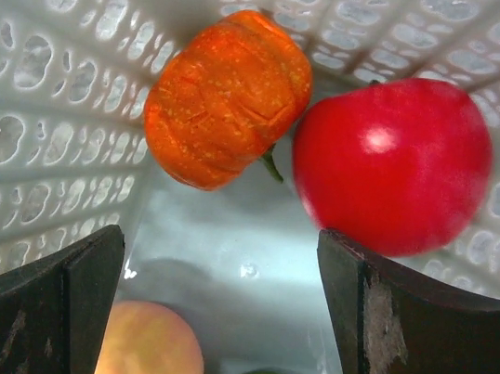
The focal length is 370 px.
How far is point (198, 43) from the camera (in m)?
0.144
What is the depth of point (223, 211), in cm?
21.2
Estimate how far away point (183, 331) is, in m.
0.187
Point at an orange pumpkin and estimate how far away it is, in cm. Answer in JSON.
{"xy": [230, 95], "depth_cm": 13.5}
